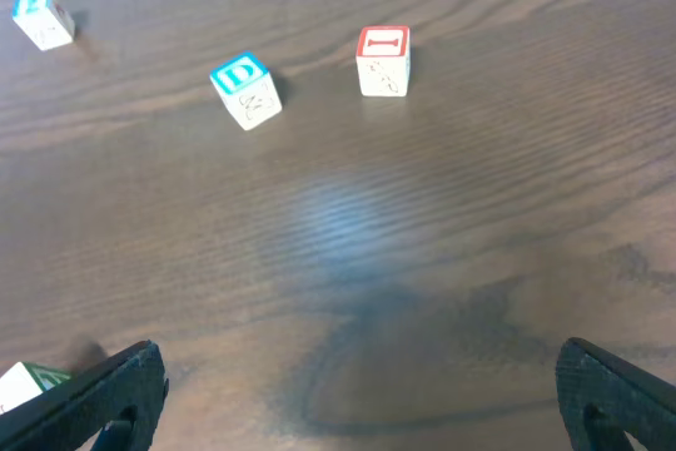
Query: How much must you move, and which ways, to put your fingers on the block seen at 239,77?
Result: To get to the block seen at 239,77: 7.2 centimeters left, 5.0 centimeters up and 19.1 centimeters forward.
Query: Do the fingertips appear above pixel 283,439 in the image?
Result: Yes.
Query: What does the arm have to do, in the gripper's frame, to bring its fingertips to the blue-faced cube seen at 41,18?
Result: That's 25.8 centimeters left, 8.8 centimeters up and 29.6 centimeters forward.
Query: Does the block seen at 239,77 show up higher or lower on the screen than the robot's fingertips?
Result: The block seen at 239,77 is higher in the photo.
